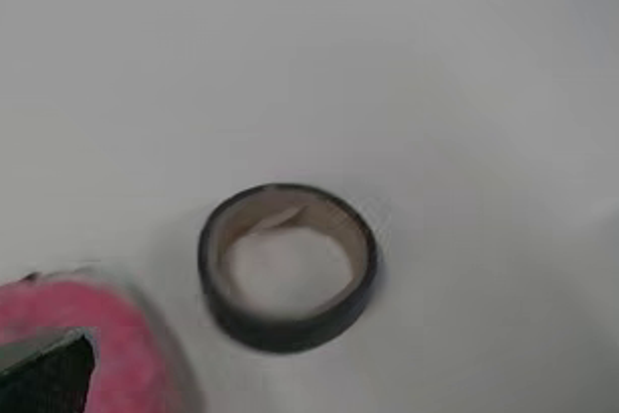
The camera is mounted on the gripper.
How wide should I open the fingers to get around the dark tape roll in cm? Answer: 4.3
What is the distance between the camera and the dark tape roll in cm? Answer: 20.2
